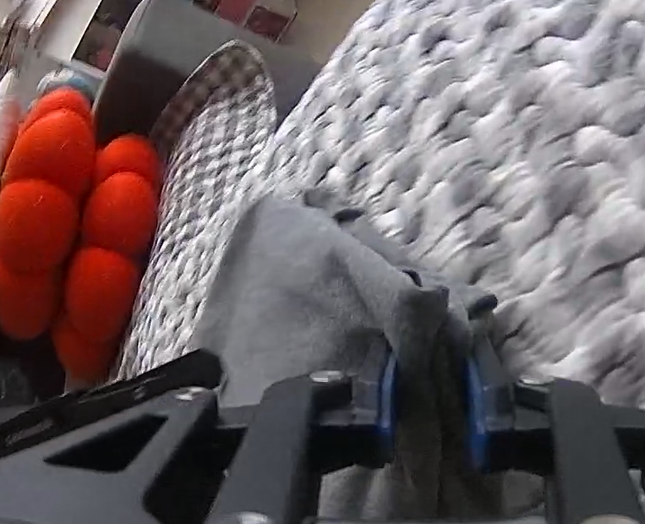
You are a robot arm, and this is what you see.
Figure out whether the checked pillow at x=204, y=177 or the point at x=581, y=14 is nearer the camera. the point at x=581, y=14
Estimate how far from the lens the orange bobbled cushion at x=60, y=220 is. 30.9 in
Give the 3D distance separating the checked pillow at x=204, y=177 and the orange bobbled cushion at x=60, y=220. 8.1 in
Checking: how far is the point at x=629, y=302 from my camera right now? 5.6 in
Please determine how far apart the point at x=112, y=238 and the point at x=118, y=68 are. 10.4 in
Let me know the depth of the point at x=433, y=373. 5.0 in
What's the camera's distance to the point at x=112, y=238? 31.8 in
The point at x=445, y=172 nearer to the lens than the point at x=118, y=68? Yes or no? yes
